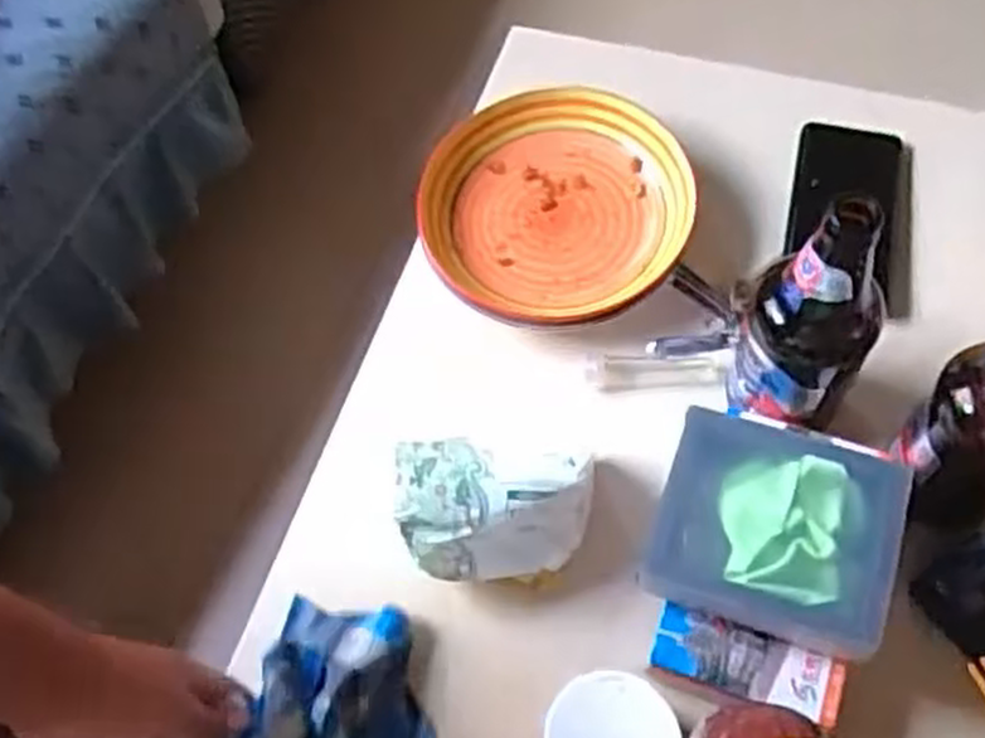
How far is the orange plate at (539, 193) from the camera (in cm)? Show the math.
Endpoints: (415, 207), (697, 207)
True span ≈ 21.4 cm
Span in pixels = 697 - 415 = 282 px
Focal length ≈ 970 px
Depth = focal length · true span / span in pixels = 970 · 21.4 / 282 = 73.6 cm
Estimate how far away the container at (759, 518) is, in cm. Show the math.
Endpoints: (658, 501), (897, 575)
True span ≈ 14.3 cm
Span in pixels = √((897 - 658)² + (575 - 501)²) = 250 px
Depth = focal length · true span / span in pixels = 970 · 14.3 / 250 = 55.5 cm
